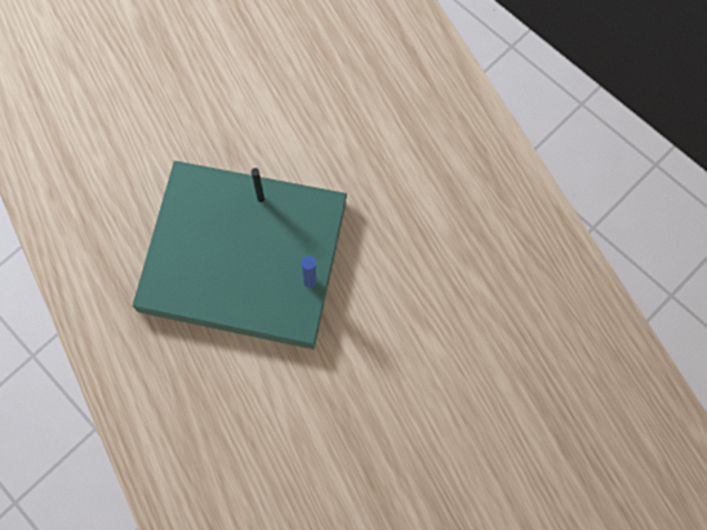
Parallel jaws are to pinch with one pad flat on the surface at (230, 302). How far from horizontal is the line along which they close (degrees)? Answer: 90
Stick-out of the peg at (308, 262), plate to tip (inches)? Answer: 1.4
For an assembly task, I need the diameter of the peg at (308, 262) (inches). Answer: 0.3
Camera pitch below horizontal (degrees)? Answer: 73
